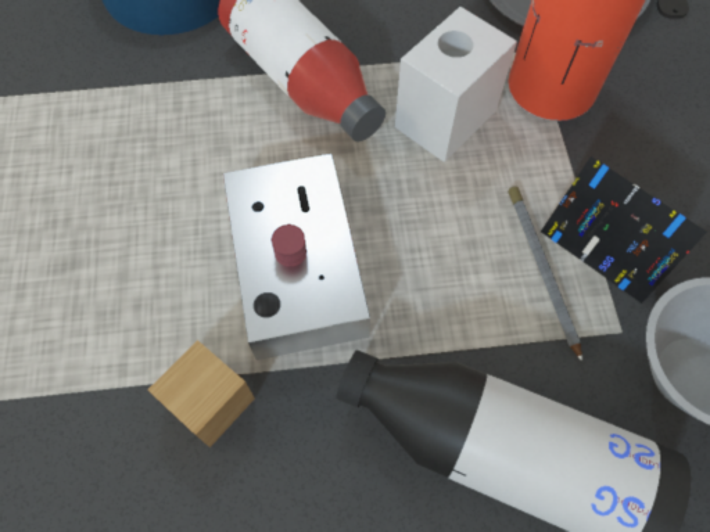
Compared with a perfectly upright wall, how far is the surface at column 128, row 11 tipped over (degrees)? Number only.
2
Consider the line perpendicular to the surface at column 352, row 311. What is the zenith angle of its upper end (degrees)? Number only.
0
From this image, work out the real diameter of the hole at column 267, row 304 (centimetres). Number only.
1.6
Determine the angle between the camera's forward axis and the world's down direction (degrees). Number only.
26
